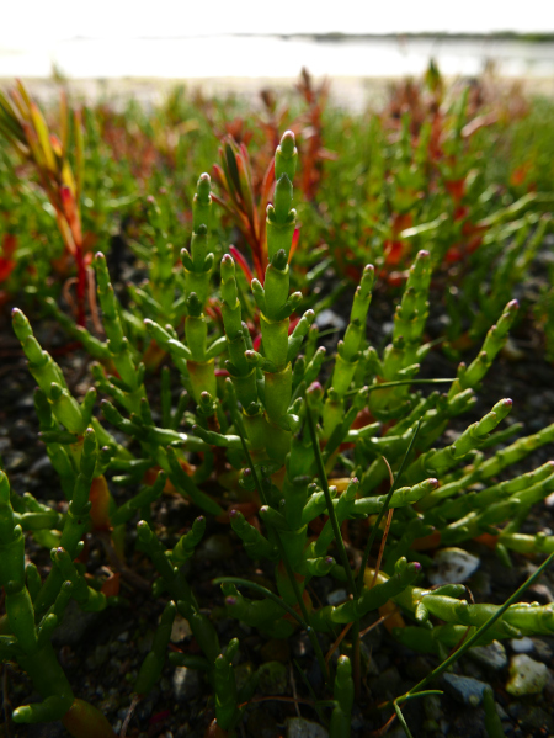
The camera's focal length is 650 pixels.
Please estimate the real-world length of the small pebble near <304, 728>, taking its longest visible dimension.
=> 12 mm
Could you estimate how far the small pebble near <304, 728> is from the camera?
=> 183 mm
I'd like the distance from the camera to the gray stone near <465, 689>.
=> 195 mm
